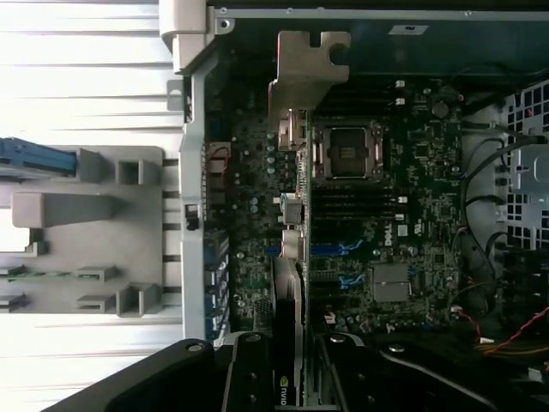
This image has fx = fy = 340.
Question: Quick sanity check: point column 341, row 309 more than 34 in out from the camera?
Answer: nope

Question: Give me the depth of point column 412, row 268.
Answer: Its depth is about 41.1 cm.

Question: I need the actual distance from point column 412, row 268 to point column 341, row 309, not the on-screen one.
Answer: 10.0 cm

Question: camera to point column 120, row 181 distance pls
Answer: Maybe 37.6 cm.

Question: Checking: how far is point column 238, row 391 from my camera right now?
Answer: That's 7.6 cm.

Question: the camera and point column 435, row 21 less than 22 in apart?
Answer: yep

